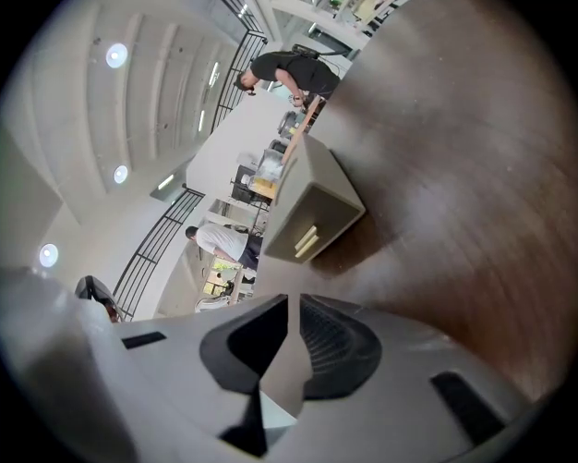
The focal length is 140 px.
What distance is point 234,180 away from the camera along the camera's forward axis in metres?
3.808

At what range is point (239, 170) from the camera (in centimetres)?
350.4

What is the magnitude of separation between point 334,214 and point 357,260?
0.159 ft

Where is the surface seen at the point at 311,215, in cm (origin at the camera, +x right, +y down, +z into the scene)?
(2.2, -1.5, 13.3)

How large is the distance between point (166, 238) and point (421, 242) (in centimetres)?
478.6

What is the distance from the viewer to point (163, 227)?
334.0cm

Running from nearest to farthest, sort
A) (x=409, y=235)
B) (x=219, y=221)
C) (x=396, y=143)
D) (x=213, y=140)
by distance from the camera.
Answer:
(x=409, y=235) → (x=396, y=143) → (x=213, y=140) → (x=219, y=221)

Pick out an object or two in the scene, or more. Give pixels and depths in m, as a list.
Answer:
- box (312, 204): 0.127 m

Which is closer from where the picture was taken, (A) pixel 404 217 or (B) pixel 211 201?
(A) pixel 404 217

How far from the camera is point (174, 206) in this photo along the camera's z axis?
3.818 meters

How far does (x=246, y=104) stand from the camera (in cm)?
248.3

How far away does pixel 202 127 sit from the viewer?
13.308ft

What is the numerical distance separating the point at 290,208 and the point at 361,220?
0.075m

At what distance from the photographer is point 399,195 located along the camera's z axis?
99 millimetres

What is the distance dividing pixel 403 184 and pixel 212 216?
493.2cm

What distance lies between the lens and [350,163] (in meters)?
0.185

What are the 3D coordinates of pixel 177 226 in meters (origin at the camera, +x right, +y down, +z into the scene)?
(-3.340, -0.132, 3.567)

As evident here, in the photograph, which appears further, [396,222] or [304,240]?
[304,240]
